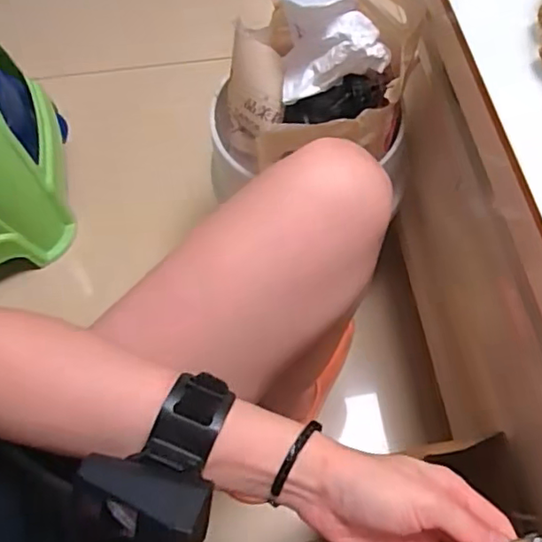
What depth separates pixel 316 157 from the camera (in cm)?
39.9

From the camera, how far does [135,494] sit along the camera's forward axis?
1.036 ft

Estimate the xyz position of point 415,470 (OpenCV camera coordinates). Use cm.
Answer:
(8.8, 11.4, 34.0)

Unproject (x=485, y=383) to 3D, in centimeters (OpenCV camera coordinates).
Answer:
(29.8, 14.8, 76.3)

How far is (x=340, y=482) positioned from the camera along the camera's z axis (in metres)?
0.336

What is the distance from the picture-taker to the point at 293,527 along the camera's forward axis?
2.396 feet

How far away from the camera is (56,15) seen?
211.3 cm

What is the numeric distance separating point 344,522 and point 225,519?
0.434 meters

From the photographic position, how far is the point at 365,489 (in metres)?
0.333

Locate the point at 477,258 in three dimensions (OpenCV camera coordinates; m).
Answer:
(0.285, -0.021, 0.743)

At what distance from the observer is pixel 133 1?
200.9 centimetres

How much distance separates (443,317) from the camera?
78.9 cm

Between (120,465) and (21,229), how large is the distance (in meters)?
0.598

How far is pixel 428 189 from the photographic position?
0.728 metres
